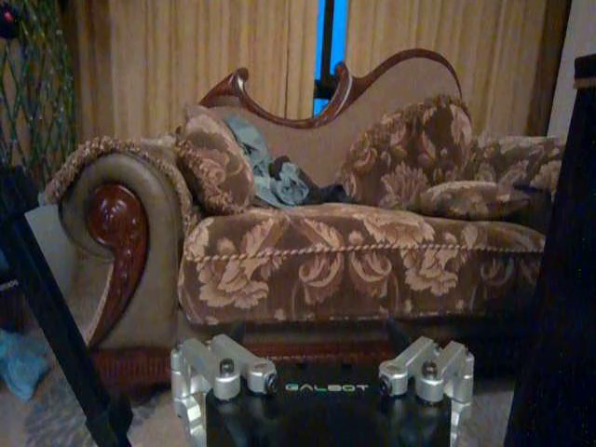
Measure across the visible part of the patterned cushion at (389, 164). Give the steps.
Actual span ≈ 75.2 cm
Edge pixels: (345, 189), (470, 121)
Span in pixels = sqrt((470 - 345)^2 + (189 - 121)^2) = 142 px
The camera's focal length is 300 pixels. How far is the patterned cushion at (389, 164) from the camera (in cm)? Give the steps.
Depth = focal length * actual span / span in pixels = 300 * 75.2 / 142 = 158.9 cm
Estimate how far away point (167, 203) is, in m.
0.849
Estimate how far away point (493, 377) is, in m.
1.184
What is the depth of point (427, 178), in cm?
156.2
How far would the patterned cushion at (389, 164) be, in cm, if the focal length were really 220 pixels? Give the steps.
Depth = focal length * actual span / span in pixels = 220 * 75.2 / 142 = 116.5 cm
